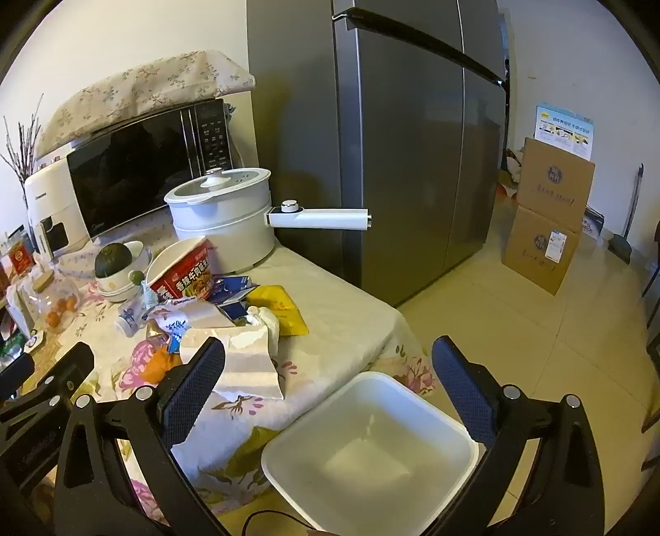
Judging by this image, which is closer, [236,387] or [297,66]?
[236,387]

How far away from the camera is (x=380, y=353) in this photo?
357mm

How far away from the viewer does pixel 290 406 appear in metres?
0.267

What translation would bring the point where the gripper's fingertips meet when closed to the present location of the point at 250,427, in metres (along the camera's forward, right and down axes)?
(0.111, -0.092, 0.145)

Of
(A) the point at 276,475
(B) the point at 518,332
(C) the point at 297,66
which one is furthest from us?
(B) the point at 518,332

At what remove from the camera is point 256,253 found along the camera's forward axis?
20.08 inches

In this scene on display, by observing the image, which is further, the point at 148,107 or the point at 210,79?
the point at 210,79

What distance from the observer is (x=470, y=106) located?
0.580 metres

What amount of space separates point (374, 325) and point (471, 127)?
710mm

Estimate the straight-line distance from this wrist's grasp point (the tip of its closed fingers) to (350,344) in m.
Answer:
0.227

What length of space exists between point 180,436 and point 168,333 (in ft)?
0.996

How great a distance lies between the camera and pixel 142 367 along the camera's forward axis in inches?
11.76

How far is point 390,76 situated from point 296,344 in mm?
522

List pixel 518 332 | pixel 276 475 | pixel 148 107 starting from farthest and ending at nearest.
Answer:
pixel 518 332
pixel 148 107
pixel 276 475

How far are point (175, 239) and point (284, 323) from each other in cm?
49.8

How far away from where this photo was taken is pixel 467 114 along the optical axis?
586 mm

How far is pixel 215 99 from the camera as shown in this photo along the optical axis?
1.601 feet

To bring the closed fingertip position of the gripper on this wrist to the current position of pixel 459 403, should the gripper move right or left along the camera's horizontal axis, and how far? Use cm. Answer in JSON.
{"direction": "right", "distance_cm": 4.7}

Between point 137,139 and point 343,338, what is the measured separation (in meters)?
0.637

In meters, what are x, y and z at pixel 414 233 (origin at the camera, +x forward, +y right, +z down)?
(0.667, 0.231, -0.098)

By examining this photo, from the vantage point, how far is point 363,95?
0.384 meters

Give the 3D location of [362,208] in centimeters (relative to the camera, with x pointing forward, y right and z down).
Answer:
(51.4, 6.7, -12.6)

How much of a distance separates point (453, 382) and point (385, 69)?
532mm

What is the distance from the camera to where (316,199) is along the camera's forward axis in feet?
2.135

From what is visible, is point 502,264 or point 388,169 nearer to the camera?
point 388,169

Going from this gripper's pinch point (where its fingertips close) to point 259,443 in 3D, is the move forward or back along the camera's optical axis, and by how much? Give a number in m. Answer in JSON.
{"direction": "forward", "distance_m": 0.109}

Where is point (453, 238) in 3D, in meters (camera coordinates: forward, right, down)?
(0.841, 0.447, -0.111)
